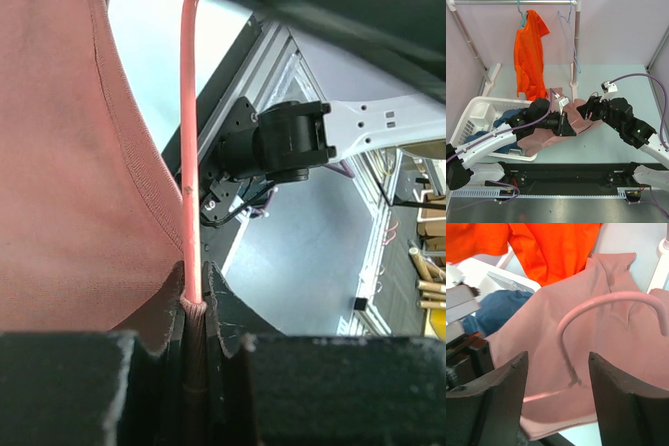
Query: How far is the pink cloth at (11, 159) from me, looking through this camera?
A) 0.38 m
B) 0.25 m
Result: B)
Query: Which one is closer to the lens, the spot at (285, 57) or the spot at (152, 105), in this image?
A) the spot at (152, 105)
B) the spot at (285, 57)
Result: A)
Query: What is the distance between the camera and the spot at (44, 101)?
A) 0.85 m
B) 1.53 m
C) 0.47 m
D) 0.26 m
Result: D)
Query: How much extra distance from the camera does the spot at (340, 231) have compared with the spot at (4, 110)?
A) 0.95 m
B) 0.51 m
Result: B)
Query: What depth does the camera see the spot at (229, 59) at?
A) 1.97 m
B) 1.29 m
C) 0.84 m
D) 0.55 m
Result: D)
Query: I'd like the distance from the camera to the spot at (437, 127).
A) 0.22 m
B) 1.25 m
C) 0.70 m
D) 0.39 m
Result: D)
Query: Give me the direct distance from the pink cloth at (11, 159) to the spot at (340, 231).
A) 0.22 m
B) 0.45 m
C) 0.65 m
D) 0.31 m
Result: C)
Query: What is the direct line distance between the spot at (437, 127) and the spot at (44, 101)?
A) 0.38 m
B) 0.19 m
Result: A)
